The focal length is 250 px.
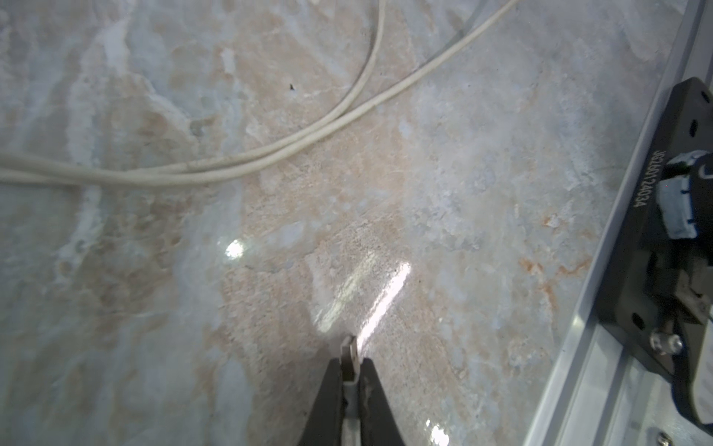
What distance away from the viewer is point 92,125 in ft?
0.297

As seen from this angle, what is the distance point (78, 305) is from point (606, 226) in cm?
26.1

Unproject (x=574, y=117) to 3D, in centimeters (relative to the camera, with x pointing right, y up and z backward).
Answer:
(14.4, 6.6, -16.0)

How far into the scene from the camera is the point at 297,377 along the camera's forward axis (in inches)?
3.83

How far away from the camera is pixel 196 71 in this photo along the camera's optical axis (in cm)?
10.3

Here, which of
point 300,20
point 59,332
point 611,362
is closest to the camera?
point 59,332

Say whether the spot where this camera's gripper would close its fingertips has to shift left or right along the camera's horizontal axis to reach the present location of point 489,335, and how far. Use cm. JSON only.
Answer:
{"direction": "right", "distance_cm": 6.8}

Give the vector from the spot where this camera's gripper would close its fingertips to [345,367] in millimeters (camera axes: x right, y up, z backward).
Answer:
(-3, -2, -4)

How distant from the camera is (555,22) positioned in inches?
6.60

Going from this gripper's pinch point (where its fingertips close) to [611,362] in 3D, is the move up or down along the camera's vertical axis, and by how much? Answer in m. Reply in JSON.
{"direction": "down", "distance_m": 0.021}

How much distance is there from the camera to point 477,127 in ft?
0.455

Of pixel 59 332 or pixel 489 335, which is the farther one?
pixel 489 335

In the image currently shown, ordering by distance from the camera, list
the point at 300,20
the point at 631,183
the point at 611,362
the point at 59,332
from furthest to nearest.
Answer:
the point at 631,183 > the point at 611,362 > the point at 300,20 > the point at 59,332

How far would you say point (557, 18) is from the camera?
0.553 feet

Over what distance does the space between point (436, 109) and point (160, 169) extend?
0.130 m

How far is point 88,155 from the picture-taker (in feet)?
0.292

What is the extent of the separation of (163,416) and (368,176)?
114mm

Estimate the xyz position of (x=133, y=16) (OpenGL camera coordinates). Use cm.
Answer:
(-8.7, 7.9, -9.9)

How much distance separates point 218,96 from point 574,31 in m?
0.232

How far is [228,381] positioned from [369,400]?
54 mm

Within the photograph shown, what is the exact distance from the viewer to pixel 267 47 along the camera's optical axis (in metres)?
0.112

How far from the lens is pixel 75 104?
90 millimetres

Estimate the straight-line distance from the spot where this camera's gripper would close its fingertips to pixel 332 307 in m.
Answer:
0.023

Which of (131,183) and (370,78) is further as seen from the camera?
(370,78)

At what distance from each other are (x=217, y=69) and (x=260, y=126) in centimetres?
2.8

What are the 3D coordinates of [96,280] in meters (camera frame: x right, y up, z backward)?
(-0.087, -0.017, -0.085)

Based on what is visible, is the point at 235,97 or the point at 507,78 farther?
the point at 507,78
